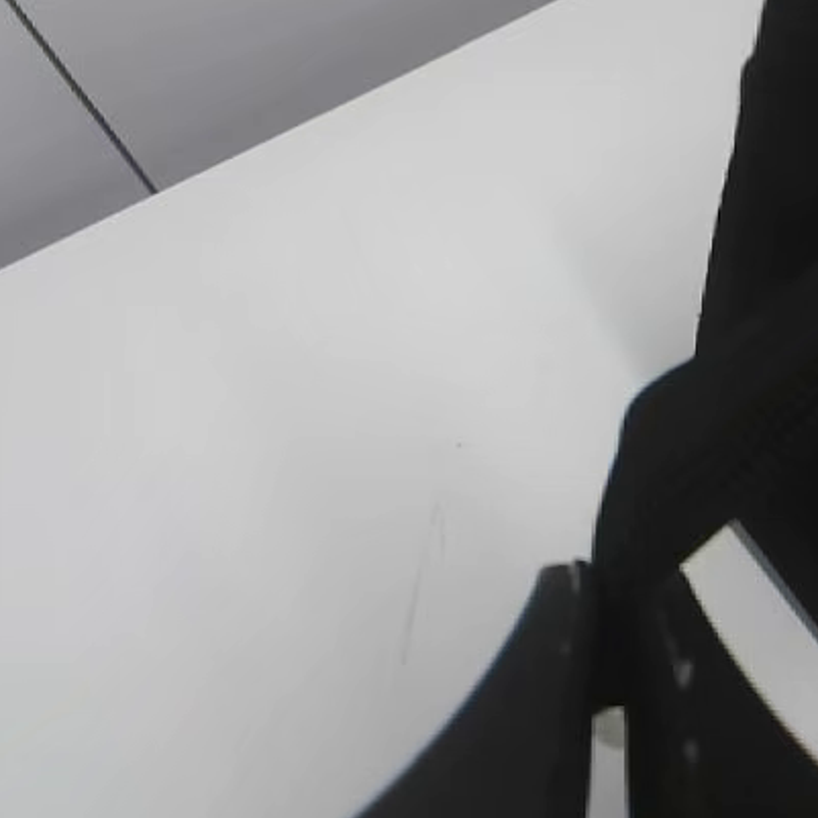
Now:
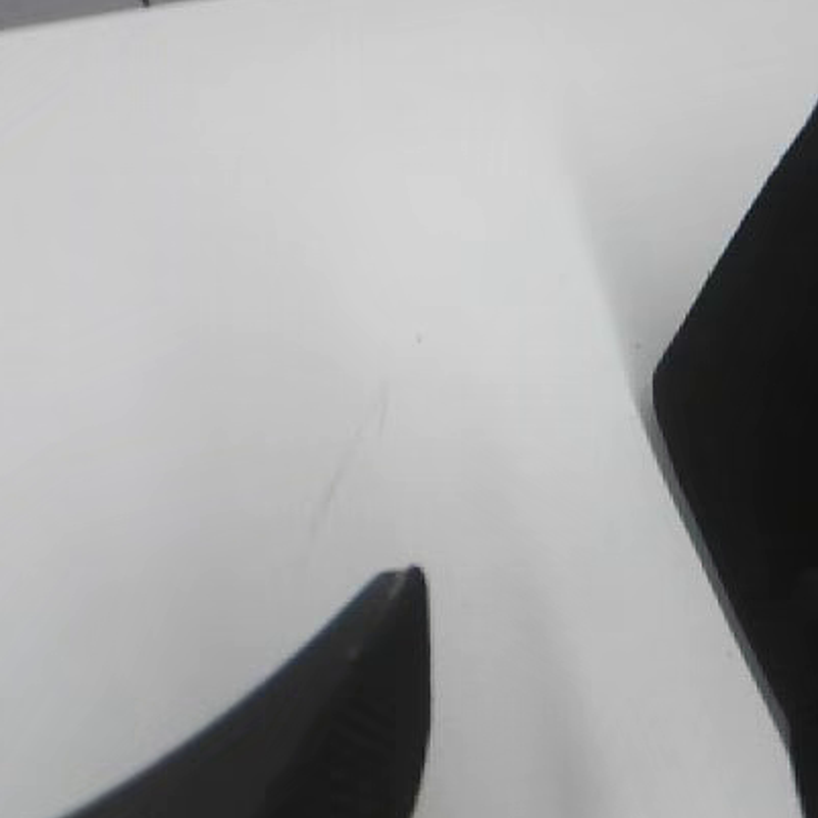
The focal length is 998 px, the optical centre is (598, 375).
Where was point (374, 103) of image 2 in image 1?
[369, 234]
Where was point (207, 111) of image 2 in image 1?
[220, 284]
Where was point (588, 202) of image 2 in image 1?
[588, 271]
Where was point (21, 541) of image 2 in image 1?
[132, 730]
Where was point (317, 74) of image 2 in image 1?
[312, 222]
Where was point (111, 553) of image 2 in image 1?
[214, 722]
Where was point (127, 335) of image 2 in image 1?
[189, 512]
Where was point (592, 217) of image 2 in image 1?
[595, 283]
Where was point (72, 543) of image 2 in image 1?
[177, 721]
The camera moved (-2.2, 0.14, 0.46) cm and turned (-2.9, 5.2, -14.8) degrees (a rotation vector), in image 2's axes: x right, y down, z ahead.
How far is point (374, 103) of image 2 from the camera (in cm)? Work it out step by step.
In image 1: (369, 234)
Lens distortion: small
Without the rotation = (369, 234) rotated by (2.9, -5.2, 14.8) degrees = (322, 111)
Parallax in x = 322 - 374 = -52 px
Pixels from centre = 322 - 598 = -276 px
Depth = (focal length * move right - pixels from centre * move ahead) / parallax = (998 * (-2.2) - (-276) * 0.46) / (-52) = (-2195.6 - (-126.96)) / (-52) = -2068.64 / (-52) = 39.8 cm
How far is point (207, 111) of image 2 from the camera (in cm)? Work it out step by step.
In image 1: (220, 284)
Lens distortion: small
Without the rotation = (220, 284) rotated by (2.9, -5.2, 14.8) degrees = (154, 119)
Parallax in x = 154 - 207 = -53 px
Pixels from centre = 154 - 598 = -444 px
Depth = (focal length * move right - pixels from centre * move ahead) / parallax = (998 * (-2.2) - (-444) * 0.46) / (-53) = (-2195.6 - (-204.24)) / (-53) = -1991.36 / (-53) = 37.6 cm
